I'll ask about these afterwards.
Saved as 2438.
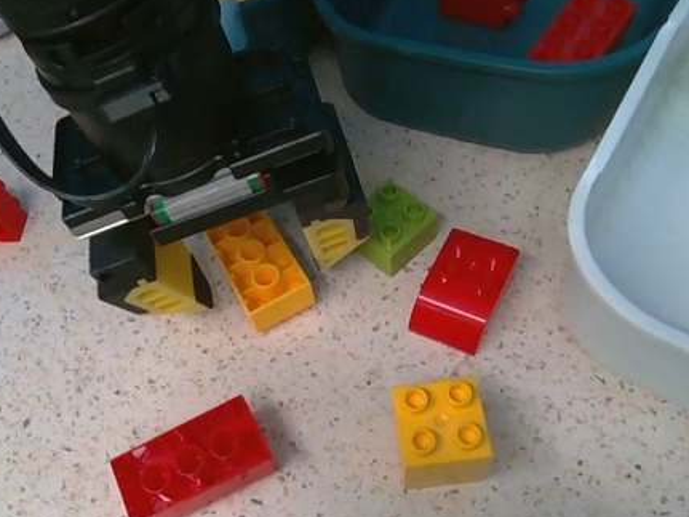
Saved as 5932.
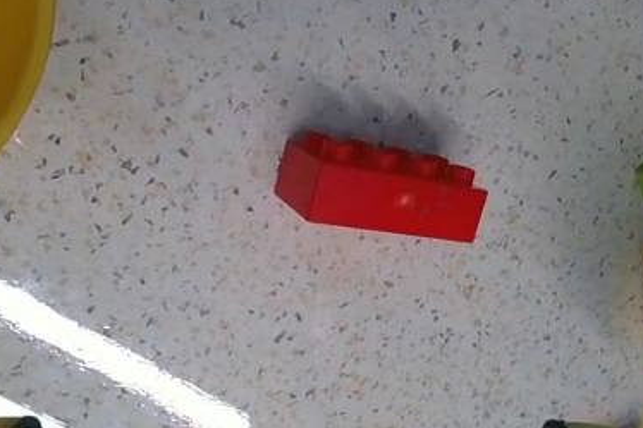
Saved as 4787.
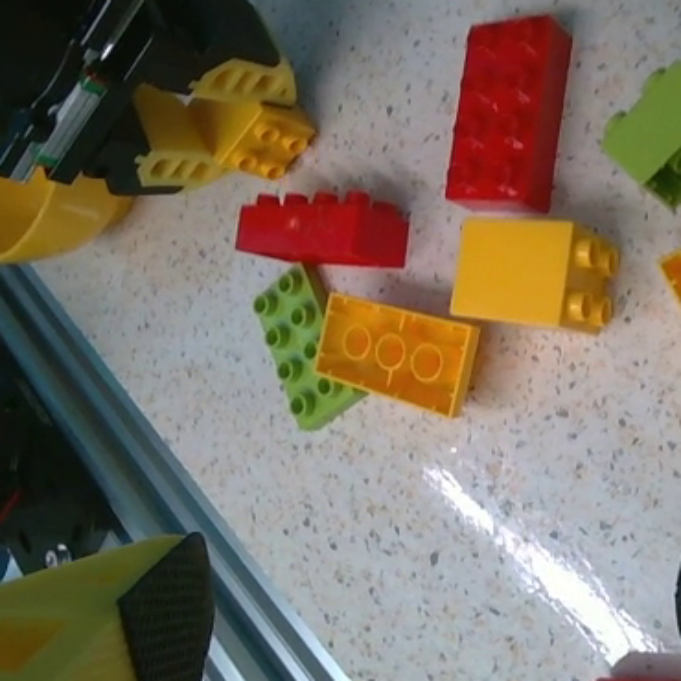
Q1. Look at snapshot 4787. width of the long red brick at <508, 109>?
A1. 3.6 cm

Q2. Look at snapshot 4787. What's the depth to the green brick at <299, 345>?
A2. 29.5 cm

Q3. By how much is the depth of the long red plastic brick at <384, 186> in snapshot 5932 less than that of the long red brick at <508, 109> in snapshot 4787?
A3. 3.2 cm

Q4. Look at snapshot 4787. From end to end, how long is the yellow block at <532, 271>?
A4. 4.9 cm

